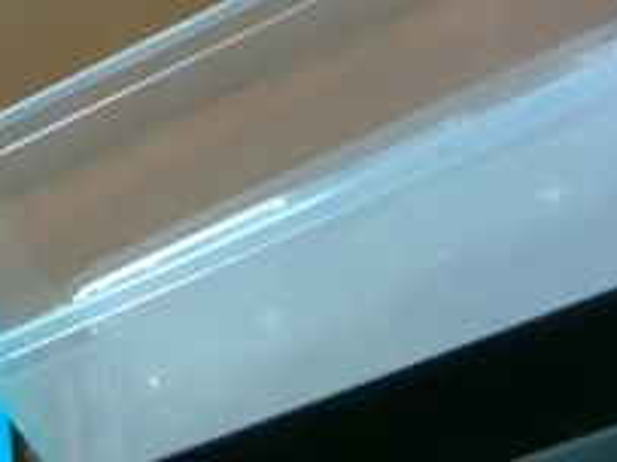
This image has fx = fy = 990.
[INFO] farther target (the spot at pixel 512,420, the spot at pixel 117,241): the spot at pixel 117,241
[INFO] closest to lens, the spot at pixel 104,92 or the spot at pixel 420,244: the spot at pixel 420,244
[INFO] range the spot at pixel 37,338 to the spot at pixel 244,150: 8 inches
